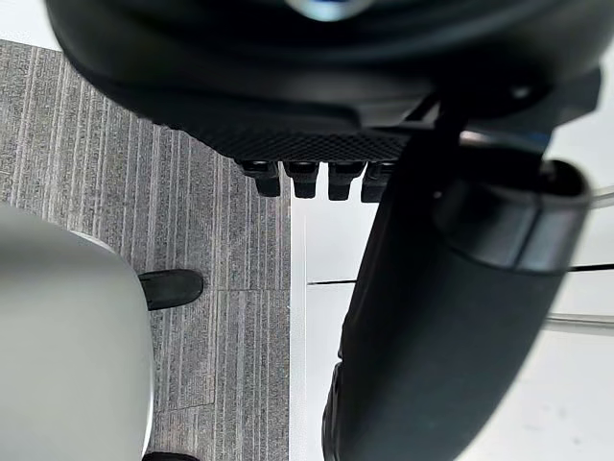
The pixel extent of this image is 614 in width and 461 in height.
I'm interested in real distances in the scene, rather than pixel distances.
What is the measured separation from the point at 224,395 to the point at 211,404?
26 millimetres

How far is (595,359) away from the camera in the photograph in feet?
0.517

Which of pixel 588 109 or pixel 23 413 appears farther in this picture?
pixel 23 413

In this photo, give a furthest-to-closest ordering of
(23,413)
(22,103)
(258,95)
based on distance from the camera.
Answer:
(22,103), (23,413), (258,95)

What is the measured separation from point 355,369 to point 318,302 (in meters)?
0.454

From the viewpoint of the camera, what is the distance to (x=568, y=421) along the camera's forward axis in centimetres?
16.7

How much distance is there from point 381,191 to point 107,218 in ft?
1.869

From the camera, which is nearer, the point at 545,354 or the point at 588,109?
the point at 588,109

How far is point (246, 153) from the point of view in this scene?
0.269ft

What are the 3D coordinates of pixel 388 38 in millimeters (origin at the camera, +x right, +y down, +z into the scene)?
(9, -28, 39)

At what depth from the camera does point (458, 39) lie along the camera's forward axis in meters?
0.039

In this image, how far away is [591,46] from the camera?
0.045 metres

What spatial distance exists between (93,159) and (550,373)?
705mm

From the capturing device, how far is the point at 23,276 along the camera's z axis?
12.1cm

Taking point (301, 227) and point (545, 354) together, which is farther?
point (301, 227)

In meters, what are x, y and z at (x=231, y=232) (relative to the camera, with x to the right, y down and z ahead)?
(-0.190, -0.027, 0.604)

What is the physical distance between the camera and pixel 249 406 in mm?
574

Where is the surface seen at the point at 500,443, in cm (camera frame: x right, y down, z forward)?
(12.8, 14.1, 20.4)

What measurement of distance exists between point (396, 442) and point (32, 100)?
0.753 meters

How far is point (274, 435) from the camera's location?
0.585 m

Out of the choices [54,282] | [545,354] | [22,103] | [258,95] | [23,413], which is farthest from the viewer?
[22,103]

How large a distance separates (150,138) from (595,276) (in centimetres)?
68.1

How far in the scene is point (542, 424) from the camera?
0.180 m
